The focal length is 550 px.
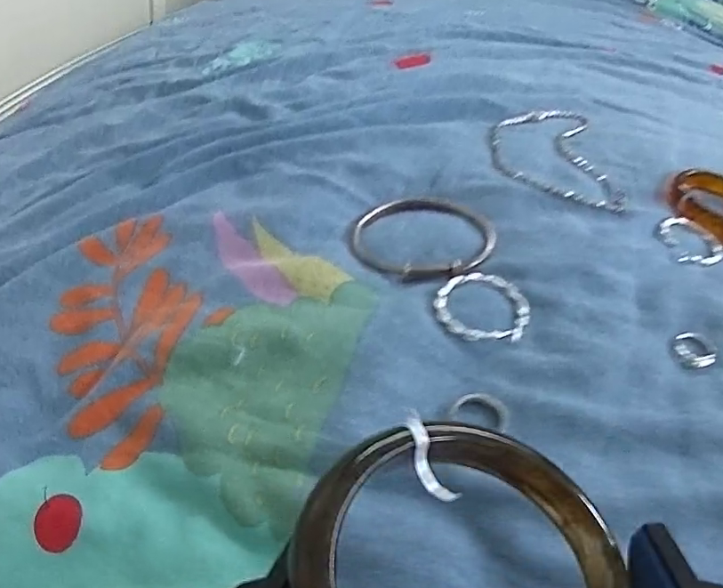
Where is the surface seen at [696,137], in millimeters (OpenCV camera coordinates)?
(282, -151, 402)

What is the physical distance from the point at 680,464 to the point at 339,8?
2.500 feet

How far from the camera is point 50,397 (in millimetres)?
215

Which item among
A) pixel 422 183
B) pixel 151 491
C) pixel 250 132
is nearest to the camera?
pixel 151 491

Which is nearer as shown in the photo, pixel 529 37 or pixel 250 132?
pixel 250 132

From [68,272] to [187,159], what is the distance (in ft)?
0.385

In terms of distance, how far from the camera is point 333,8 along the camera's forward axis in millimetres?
740

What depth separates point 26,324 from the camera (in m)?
0.247

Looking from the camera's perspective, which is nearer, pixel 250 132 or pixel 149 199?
pixel 149 199

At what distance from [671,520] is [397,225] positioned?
19.2cm

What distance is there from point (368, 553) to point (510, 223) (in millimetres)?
188

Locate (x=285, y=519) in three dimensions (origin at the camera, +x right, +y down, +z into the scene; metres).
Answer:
(-0.027, 0.071, 0.167)

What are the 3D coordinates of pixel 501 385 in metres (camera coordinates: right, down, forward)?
(0.054, 0.035, 0.204)

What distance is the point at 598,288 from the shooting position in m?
0.243

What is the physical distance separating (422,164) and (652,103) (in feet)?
0.974

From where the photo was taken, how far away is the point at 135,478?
0.601 ft

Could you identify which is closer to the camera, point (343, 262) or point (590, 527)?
point (590, 527)

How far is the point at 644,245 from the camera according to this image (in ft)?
0.880

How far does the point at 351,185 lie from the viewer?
310 millimetres

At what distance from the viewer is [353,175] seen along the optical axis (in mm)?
317

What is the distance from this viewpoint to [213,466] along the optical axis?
183mm

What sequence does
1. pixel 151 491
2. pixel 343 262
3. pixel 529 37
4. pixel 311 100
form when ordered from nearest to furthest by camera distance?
pixel 151 491 → pixel 343 262 → pixel 311 100 → pixel 529 37

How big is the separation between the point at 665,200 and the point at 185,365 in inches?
11.44
